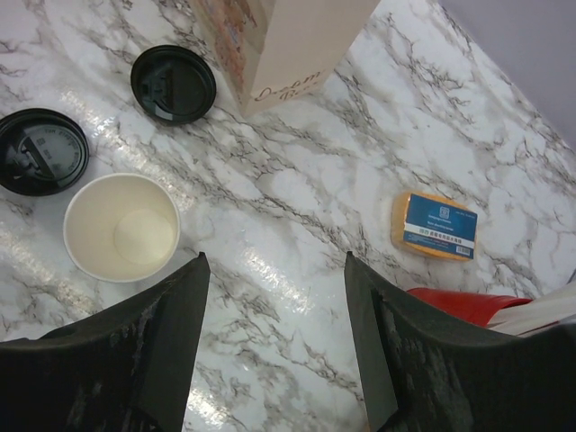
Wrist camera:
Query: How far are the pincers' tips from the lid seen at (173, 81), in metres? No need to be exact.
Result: The gap from the gripper tips to the lid seen at (173, 81) is around 0.34 metres.
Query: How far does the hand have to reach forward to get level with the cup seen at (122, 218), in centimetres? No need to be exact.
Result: The forward offset of the cup seen at (122, 218) from the gripper's fingertips along the gripper's axis is 17 centimetres.
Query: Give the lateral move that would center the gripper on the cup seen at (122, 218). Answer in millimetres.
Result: The off-center distance of the cup seen at (122, 218) from the gripper centerline is 175 millimetres left.
